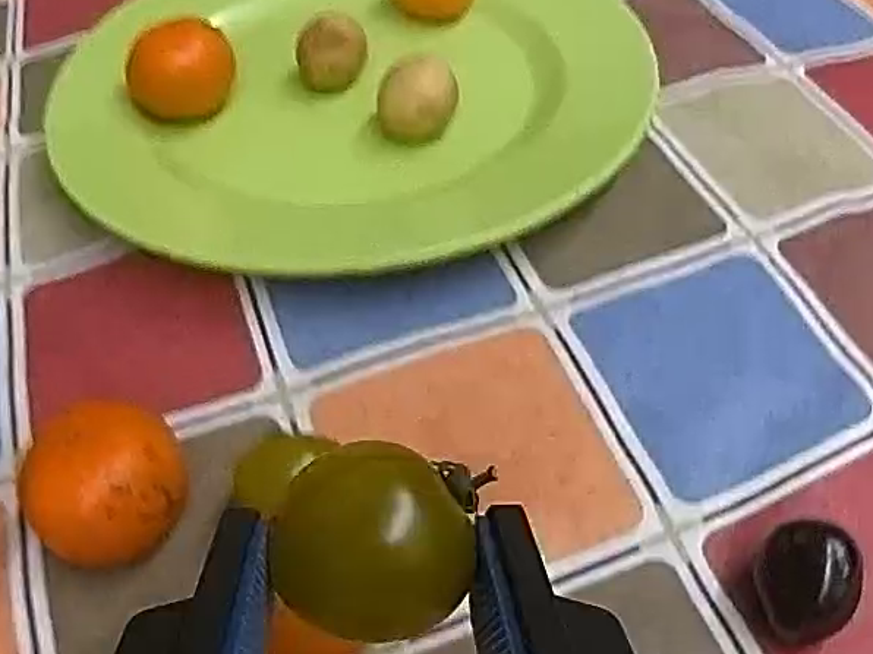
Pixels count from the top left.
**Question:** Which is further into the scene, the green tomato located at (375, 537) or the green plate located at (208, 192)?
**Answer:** the green plate

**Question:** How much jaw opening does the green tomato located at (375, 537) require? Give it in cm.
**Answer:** 2.7cm

